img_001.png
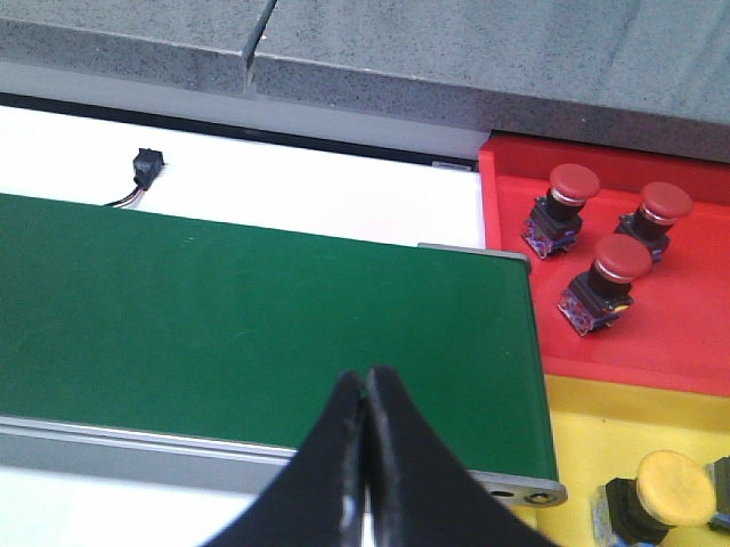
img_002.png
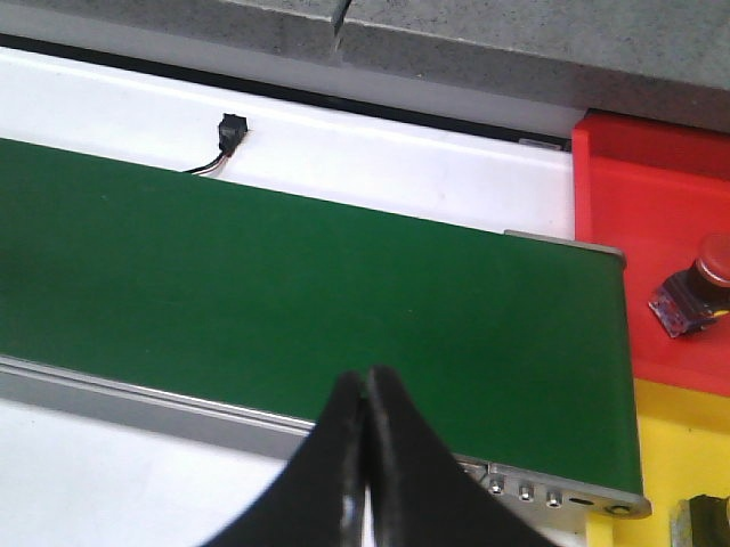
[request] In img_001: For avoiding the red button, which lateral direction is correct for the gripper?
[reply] left
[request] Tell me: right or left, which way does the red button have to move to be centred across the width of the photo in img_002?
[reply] left
